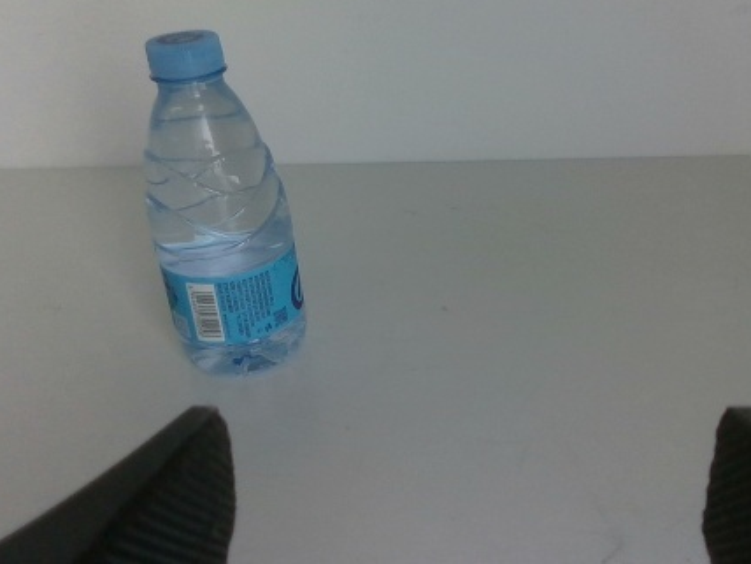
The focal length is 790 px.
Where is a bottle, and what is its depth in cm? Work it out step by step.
Position in the image: (218, 213)
Edges: (173, 34), (257, 370)
Apparent size = sqrt((257 - 173)**2 + (370 - 34)**2) = 346 px
Physical size ~ 16.8 cm
Depth = focal length * physical size / apparent size = 790 * 16.8 / 346 = 38.4 cm
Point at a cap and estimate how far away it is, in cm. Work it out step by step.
Position in the image: (183, 53)
Edges: (150, 62), (220, 48)
Apparent size = sqrt((220 - 150)**2 + (62 - 48)**2) = 71 px
Physical size ~ 3.0 cm
Depth = focal length * physical size / apparent size = 790 * 3.0 / 71 = 33.4 cm
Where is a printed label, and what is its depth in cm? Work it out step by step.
Position in the image: (230, 310)
Edges: (172, 311), (300, 290)
Apparent size = sqrt((300 - 172)**2 + (311 - 290)**2) = 130 px
Physical size ~ 6.3 cm
Depth = focal length * physical size / apparent size = 790 * 6.3 / 130 = 38.3 cm
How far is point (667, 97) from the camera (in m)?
0.601
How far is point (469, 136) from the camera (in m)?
0.623
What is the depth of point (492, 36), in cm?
58.0
